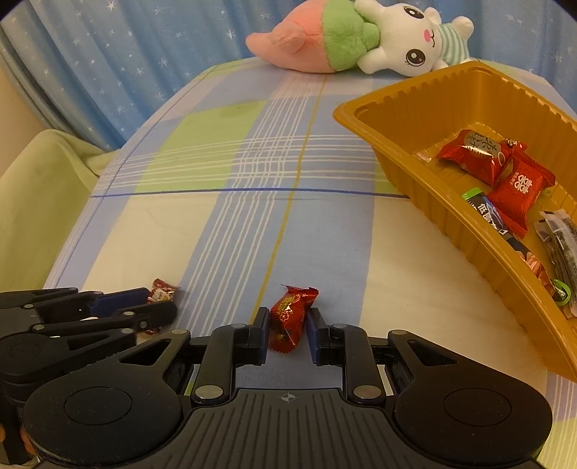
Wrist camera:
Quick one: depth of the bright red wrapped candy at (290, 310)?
The camera is 137 millimetres from the bright red wrapped candy at (290, 310).
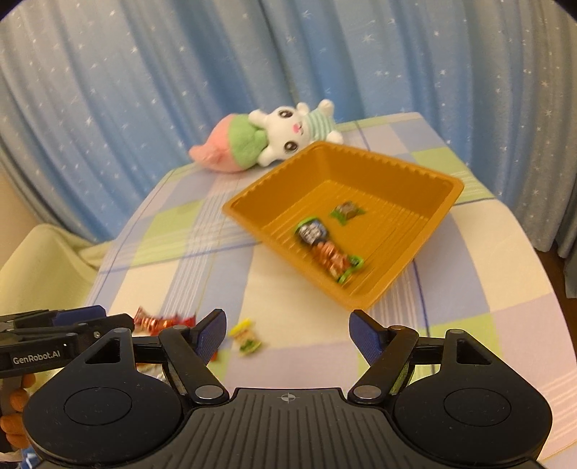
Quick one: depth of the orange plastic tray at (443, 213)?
The camera is 248 millimetres from the orange plastic tray at (443, 213).
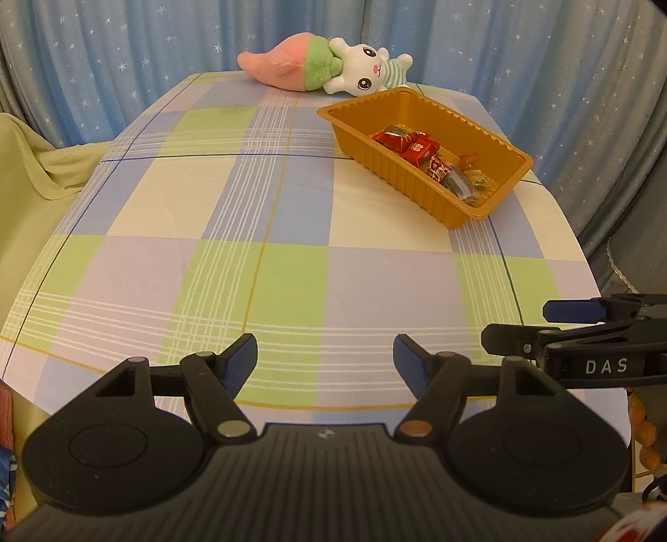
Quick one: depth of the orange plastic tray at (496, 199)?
The camera is 314 millimetres from the orange plastic tray at (496, 199).
